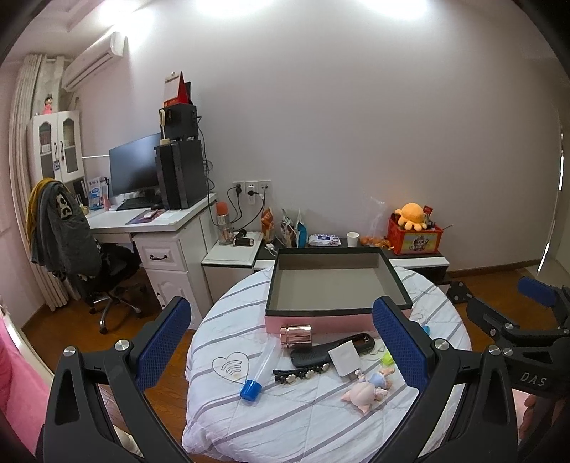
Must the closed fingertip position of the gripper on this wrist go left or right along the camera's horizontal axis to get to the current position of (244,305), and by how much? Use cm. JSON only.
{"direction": "left", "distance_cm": 7.8}

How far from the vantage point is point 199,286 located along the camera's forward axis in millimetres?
1143

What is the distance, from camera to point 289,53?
0.992 m

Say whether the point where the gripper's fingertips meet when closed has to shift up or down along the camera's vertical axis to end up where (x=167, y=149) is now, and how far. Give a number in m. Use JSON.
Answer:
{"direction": "up", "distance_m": 0.478}

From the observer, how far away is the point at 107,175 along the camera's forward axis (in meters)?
1.433

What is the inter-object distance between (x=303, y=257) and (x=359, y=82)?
1.149m

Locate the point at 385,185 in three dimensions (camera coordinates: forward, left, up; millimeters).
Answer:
(1244, -662, 308)

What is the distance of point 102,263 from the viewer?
102.1 cm

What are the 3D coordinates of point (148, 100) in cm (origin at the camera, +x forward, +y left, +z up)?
(115.5, 95.8, 97.6)

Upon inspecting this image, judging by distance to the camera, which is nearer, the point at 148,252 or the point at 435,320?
the point at 435,320

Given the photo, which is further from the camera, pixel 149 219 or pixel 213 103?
pixel 213 103

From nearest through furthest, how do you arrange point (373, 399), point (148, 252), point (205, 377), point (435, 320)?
point (373, 399)
point (205, 377)
point (435, 320)
point (148, 252)

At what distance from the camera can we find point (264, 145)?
125.1cm

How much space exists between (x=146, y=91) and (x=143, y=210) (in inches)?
35.69

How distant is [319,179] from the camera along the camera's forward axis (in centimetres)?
129.2

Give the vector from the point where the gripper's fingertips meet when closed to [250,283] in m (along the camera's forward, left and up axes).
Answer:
(0.403, 0.074, -0.087)

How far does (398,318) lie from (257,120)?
133.8 centimetres

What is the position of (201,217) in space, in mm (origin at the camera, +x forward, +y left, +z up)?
(1188, 446, 98)

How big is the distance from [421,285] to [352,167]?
3.092 ft

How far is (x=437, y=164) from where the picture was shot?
1.131 m

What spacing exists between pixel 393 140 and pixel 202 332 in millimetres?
1370

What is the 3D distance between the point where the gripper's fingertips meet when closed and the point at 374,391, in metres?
0.247

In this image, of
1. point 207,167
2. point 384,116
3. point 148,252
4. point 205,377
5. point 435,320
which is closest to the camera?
point 205,377

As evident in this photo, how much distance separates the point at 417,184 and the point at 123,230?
1.786m

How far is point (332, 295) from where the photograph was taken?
18.72 inches

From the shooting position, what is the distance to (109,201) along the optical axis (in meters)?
1.440

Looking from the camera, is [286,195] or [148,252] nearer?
[148,252]
